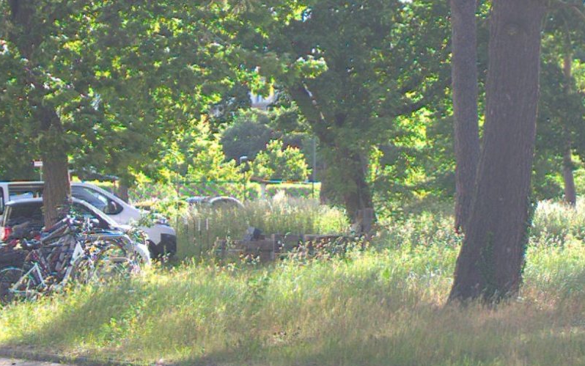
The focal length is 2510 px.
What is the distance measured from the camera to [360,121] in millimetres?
59105

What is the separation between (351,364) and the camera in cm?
1960

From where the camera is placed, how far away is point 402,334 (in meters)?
20.6

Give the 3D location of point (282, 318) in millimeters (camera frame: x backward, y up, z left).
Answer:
(-24248, -1297, 96)

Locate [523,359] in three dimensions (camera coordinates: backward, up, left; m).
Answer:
(-18.81, -1.31, -1.71)

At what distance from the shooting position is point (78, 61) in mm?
38975

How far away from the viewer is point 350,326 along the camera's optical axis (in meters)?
22.5

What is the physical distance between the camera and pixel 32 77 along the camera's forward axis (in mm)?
38070

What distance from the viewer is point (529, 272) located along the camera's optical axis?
25.9 metres

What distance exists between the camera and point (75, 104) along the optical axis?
37.1m

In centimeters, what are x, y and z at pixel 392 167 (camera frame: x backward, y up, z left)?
(-5897, 35, -233)

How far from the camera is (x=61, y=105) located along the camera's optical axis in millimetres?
38614

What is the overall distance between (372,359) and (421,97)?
37.9 metres
